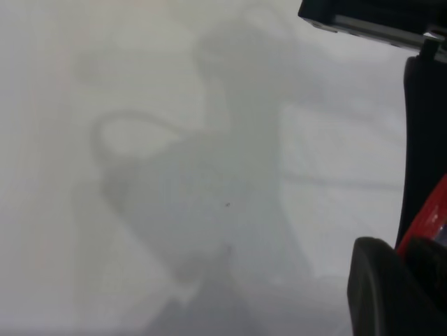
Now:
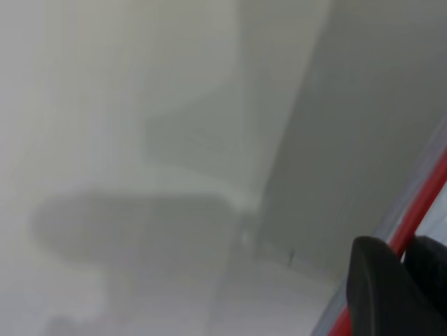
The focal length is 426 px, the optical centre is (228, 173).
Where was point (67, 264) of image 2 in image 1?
out of view
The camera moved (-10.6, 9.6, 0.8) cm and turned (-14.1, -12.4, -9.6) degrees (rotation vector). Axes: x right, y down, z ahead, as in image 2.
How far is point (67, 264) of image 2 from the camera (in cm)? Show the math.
In image 1: out of view, so can't triangulate
Estimated depth ~ 20.4 cm
